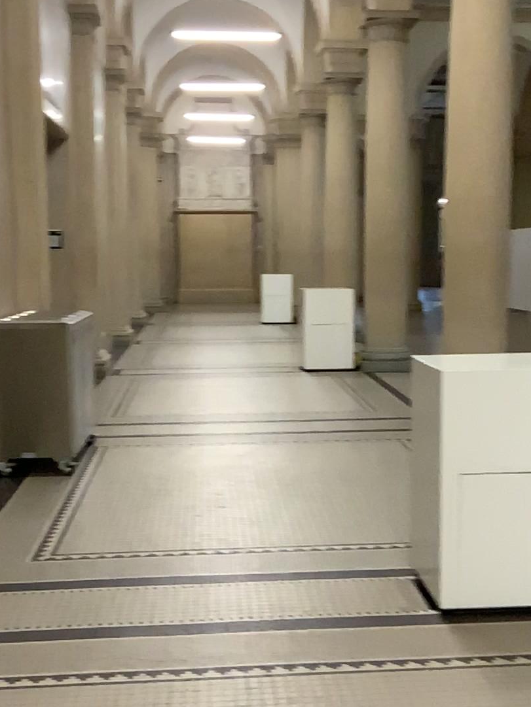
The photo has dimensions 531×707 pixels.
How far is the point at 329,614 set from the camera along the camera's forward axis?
419 centimetres

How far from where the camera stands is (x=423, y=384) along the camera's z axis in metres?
4.41

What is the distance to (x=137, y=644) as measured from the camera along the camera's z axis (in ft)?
12.7

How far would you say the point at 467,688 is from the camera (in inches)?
136

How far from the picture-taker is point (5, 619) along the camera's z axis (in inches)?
163

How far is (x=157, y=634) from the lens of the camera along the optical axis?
13.1 feet

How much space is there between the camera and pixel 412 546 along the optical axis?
4.75 meters

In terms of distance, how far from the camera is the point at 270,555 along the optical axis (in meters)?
4.78
